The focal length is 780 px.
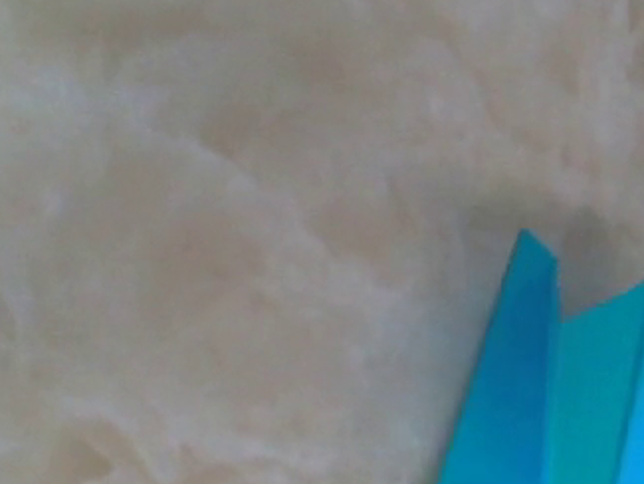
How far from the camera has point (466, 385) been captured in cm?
22.7

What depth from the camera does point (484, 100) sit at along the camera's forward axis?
0.242 m

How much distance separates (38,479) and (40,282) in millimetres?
41

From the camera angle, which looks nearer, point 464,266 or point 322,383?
point 322,383

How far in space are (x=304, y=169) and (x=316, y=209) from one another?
0.035ft

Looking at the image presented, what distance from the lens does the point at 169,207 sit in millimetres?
183

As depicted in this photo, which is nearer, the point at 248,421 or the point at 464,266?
the point at 248,421

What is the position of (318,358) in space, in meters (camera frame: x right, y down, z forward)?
(-0.001, 0.030, 0.201)

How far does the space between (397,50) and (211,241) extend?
0.266 feet

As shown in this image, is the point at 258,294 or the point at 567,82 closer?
the point at 258,294

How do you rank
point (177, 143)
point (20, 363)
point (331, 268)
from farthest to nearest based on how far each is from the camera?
point (331, 268) → point (177, 143) → point (20, 363)

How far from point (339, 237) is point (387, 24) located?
63mm

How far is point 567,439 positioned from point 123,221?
0.453ft

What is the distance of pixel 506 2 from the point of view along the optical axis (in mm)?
252

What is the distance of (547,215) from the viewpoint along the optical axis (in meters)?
0.253

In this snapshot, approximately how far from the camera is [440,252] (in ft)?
0.744

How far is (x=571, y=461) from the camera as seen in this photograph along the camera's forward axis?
218 mm

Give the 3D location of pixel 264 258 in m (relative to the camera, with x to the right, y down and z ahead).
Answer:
(-0.014, 0.004, 0.195)

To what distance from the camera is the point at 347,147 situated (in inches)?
8.36

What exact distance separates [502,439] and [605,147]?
113mm

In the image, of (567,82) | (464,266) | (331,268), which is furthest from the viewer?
(567,82)

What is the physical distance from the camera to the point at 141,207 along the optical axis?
18.0cm

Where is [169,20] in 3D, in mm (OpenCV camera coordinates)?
(-36, -52, 188)
